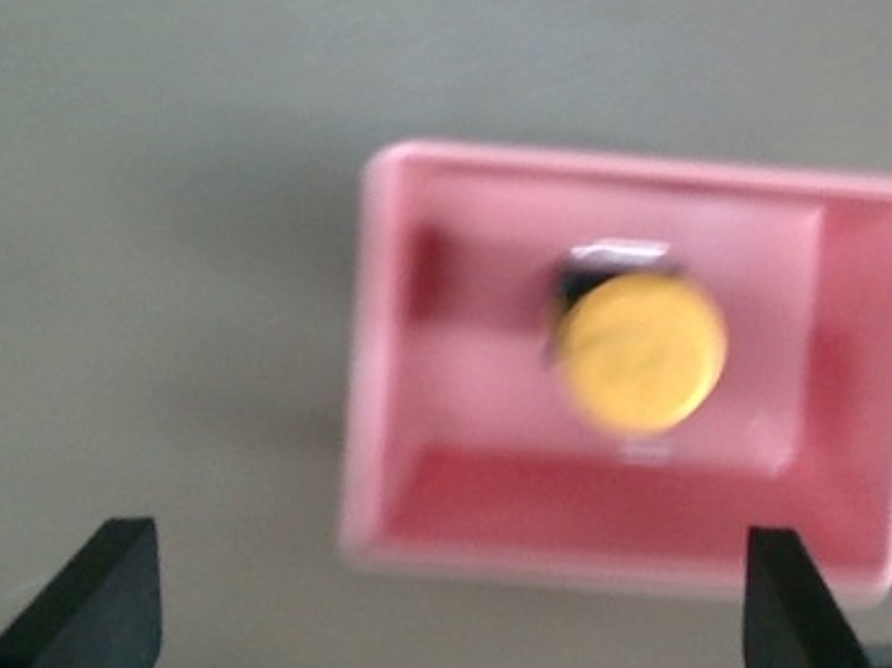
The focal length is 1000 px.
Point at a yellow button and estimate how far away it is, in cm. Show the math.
Pixel: (643, 357)
Opposite edges: (581, 410), (702, 290)
Size in the image = sqrt((702 - 581)**2 + (410 - 290)**2) = 170 px
Physical size ~ 4.1 cm
Depth = focal length * physical size / size in the image = 1000 * 4.1 / 170 = 24.1 cm
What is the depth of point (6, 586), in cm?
32.8
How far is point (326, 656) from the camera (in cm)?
33.2
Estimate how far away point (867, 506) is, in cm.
27.6
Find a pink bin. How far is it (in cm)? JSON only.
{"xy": [473, 522], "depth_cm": 27.7}
